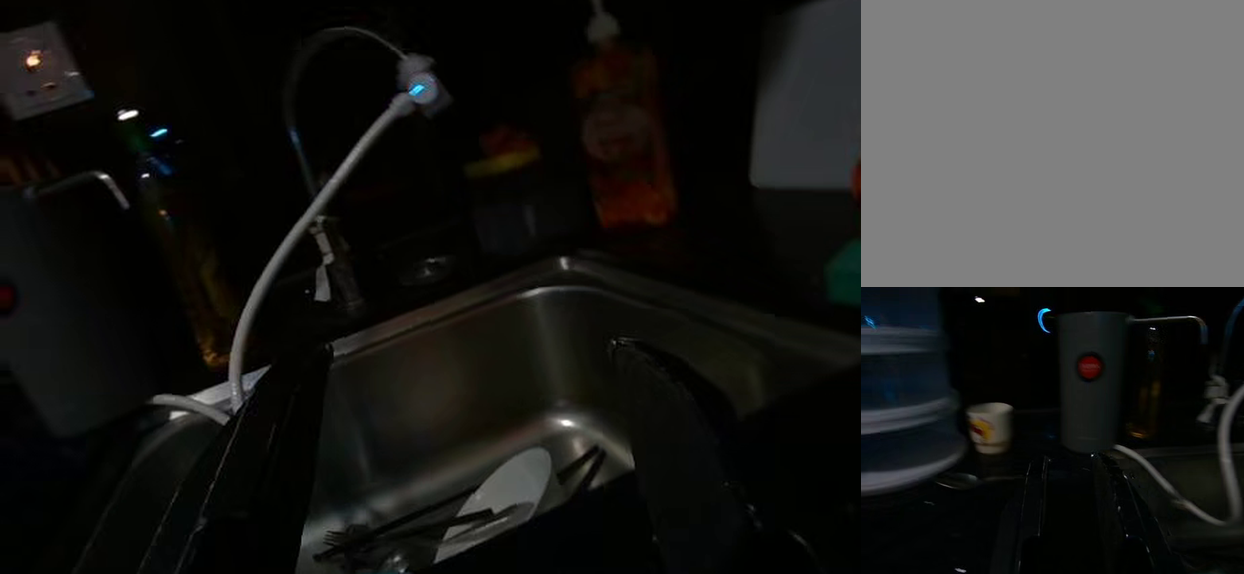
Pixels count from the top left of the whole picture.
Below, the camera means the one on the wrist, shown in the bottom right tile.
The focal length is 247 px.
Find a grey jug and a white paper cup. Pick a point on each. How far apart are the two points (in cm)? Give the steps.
Grey jug: at (1091, 376), depth ~ 41.6 cm
White paper cup: at (989, 426), depth ~ 44.8 cm
Offset in the image plane ~ 19.9 cm
Depth offset = 44.8 - 41.6 = 3.2 cm
Straight-line distance = sqrt(offset in the image plane**2 + depth offset**2) = sqrt(19.9**2 + 3.2**2) = 20.2 cm
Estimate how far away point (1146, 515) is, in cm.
7.0
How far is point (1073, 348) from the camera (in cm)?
40.8
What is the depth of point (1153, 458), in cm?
50.6
